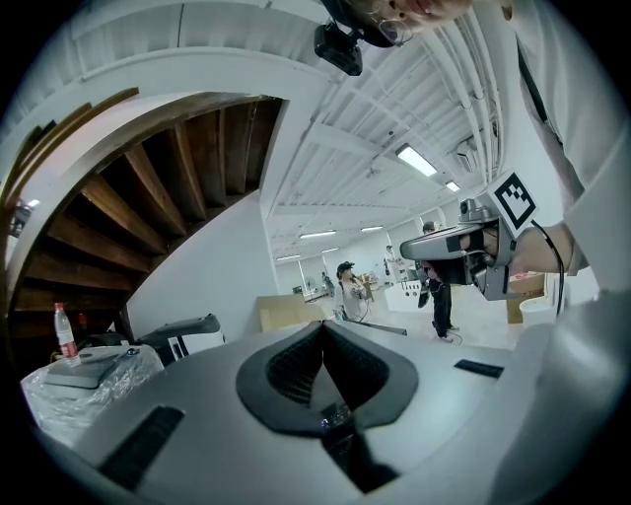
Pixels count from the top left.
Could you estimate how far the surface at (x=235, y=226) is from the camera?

5.2 feet

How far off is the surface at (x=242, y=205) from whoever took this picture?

5.5 feet

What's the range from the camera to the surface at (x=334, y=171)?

6.7 feet

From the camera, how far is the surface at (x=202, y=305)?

4.1 feet

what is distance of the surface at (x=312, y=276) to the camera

19.7 feet

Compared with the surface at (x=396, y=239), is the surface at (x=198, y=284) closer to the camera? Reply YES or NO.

YES

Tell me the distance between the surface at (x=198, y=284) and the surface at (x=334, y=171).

7.4 feet

